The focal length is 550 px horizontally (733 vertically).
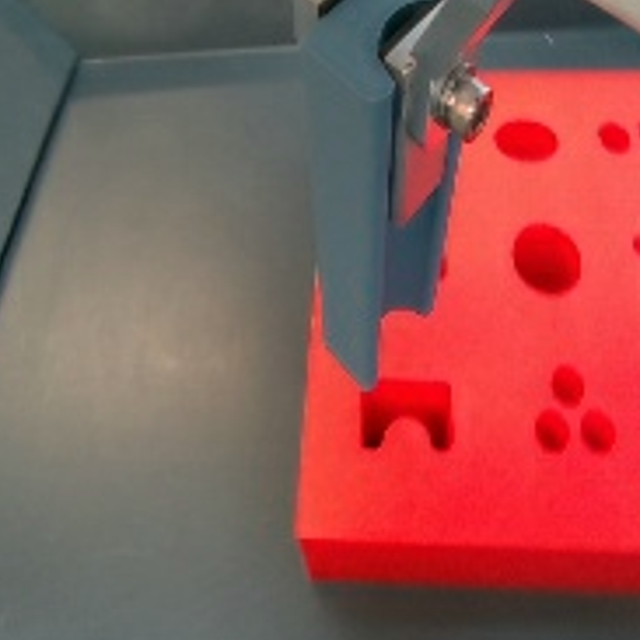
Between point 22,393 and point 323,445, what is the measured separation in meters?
0.20

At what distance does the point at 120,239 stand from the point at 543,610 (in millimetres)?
306

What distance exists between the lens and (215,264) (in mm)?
362

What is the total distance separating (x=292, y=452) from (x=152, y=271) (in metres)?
0.14

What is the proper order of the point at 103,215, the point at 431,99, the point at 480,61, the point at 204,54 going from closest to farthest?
the point at 431,99 → the point at 103,215 → the point at 480,61 → the point at 204,54

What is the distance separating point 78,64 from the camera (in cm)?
47.0

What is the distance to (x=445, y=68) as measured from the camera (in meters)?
0.11

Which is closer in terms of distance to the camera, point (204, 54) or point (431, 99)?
point (431, 99)

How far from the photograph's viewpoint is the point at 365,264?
0.479 feet

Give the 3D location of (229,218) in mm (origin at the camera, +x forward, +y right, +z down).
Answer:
(378, -62, -53)

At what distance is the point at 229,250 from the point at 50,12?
0.797 feet

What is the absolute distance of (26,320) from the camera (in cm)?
35.6

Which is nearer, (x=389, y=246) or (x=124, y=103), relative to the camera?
(x=389, y=246)

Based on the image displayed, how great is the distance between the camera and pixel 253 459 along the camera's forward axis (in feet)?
0.99

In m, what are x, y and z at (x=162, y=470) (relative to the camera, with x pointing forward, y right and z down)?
(0.304, -0.085, 0.061)

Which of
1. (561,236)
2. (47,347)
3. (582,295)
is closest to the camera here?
(582,295)

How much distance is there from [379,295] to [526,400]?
0.12 m

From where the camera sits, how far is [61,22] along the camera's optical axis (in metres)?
0.46

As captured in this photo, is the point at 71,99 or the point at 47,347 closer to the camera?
the point at 47,347

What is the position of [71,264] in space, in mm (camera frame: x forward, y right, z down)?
(372, -166, -29)

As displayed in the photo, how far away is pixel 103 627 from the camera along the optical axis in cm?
27.3

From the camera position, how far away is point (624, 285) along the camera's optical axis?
0.880 ft

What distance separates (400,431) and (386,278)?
3.50 inches
